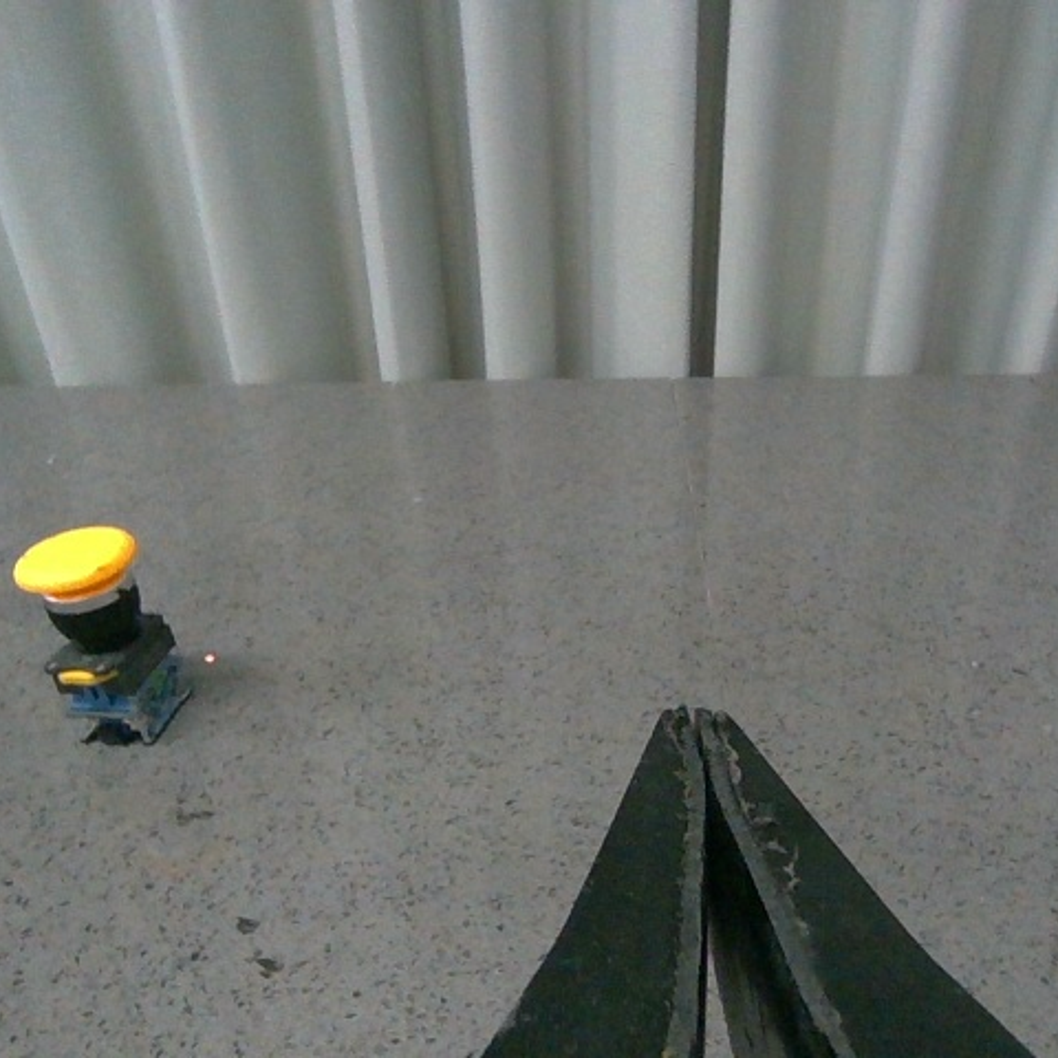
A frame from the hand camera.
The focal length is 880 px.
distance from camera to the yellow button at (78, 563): 29.8 centimetres
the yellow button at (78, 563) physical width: 3.8 centimetres
